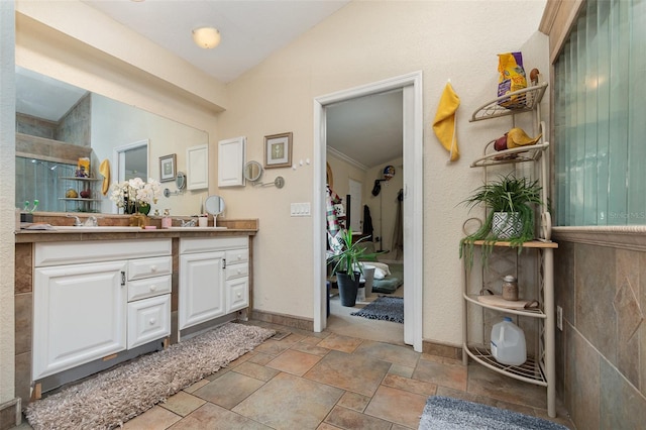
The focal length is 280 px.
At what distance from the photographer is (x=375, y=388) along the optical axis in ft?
5.14

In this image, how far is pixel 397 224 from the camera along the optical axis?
6336 mm

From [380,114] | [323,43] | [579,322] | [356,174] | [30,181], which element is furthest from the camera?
[356,174]

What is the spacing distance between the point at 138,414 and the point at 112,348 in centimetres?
51

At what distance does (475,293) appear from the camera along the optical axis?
6.16ft

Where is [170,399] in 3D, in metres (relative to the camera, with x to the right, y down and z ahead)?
(-0.79, 0.95, 1.45)

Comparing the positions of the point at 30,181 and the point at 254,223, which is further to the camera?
the point at 254,223

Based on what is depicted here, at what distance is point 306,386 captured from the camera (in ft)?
5.19

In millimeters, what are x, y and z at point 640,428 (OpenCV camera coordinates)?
(893, 601, 792)

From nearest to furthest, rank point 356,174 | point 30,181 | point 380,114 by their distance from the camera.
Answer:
point 30,181
point 380,114
point 356,174

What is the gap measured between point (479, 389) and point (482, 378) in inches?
5.6

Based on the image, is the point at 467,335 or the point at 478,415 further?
the point at 467,335

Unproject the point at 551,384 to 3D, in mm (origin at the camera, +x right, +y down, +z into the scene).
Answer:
(1093, 808, 1345)

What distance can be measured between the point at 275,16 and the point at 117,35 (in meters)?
1.19

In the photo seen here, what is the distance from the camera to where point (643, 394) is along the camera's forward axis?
0.79 meters

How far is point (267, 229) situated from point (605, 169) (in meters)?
2.31

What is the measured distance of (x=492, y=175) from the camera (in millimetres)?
1844

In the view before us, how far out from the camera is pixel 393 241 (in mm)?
6395

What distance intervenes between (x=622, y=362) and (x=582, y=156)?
33.6 inches

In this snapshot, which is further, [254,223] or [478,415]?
[254,223]

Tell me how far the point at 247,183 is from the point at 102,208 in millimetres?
1187

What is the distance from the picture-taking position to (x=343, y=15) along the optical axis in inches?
93.0

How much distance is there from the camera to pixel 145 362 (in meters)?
1.76
